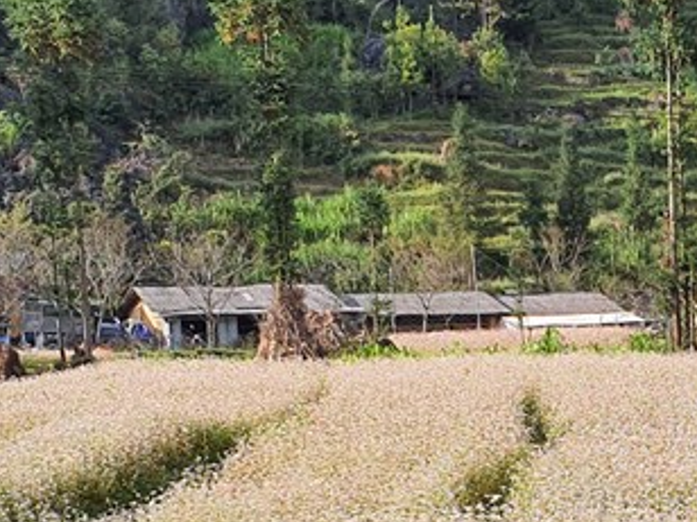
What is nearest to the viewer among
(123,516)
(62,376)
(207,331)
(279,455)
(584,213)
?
(123,516)

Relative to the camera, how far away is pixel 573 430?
51.1 feet

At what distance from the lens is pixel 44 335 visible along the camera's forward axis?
233ft

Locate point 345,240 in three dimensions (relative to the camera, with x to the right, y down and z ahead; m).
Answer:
(-0.18, -1.24, 79.82)

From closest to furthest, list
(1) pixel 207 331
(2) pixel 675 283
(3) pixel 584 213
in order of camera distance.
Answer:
(2) pixel 675 283
(1) pixel 207 331
(3) pixel 584 213

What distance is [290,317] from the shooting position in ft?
121

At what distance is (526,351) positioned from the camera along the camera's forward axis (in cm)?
3570

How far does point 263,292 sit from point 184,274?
4.88m

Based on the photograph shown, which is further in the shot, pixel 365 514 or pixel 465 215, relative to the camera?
pixel 465 215

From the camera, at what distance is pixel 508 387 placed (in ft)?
67.0

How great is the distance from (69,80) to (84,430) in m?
32.6

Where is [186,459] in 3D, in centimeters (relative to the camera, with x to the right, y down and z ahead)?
(-207, 256, 1686)

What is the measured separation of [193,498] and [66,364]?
99.8 ft

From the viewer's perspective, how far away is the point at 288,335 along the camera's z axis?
36506mm

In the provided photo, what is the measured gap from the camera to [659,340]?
41288mm

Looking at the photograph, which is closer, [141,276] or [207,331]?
[207,331]

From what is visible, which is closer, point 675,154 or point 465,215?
point 675,154

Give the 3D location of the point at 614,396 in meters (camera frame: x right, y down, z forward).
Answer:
(3.75, 1.92, 18.12)

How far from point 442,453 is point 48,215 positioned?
124ft

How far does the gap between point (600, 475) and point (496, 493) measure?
4.78 ft

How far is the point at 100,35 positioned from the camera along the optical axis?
48980mm

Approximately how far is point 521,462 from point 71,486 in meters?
4.71

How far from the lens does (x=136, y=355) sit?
4737 cm
